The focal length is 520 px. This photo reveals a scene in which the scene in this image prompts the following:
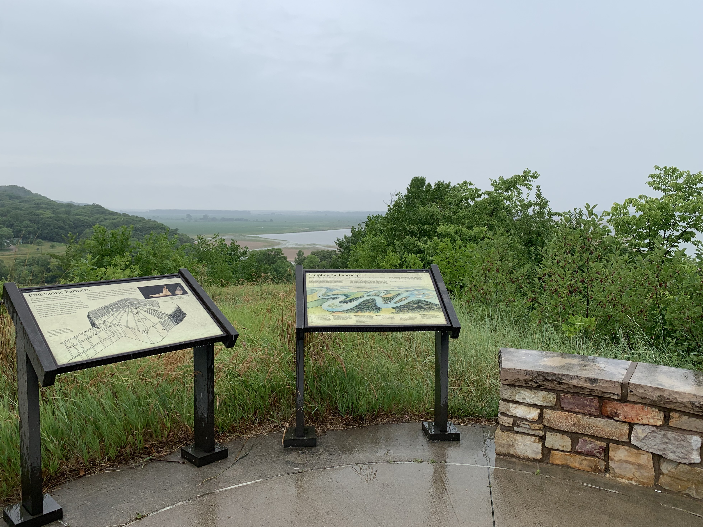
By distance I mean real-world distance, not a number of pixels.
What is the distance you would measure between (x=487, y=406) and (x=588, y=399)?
116 cm

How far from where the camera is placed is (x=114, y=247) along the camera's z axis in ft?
35.1

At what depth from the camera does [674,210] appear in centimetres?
2001

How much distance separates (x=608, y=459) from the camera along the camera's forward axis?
349cm

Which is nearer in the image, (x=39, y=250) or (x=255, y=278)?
(x=39, y=250)

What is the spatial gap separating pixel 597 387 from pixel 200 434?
271cm

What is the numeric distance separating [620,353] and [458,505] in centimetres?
256

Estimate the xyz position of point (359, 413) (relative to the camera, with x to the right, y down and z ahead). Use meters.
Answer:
(0.07, 1.26, 4.38)

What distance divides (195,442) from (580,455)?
8.76 feet

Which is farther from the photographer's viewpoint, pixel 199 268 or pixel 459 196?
pixel 459 196

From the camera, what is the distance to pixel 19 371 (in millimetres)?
2932

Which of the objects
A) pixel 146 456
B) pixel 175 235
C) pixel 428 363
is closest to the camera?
pixel 146 456

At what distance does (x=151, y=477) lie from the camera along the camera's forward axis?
3447 mm

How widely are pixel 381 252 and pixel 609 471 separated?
14564 mm

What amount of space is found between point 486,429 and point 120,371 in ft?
10.0

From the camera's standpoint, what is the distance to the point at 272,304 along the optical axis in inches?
256

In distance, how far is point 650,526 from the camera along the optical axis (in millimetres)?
2940

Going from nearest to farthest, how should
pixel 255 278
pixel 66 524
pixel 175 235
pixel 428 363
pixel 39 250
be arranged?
pixel 66 524
pixel 428 363
pixel 39 250
pixel 175 235
pixel 255 278

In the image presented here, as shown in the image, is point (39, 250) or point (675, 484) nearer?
point (675, 484)

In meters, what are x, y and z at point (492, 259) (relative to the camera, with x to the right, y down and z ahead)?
(1.94, -0.05, 7.25)

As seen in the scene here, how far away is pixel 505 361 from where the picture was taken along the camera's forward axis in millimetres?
3771

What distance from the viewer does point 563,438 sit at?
3.59m

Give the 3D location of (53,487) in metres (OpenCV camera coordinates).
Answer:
(-1.91, 1.44, 3.34)
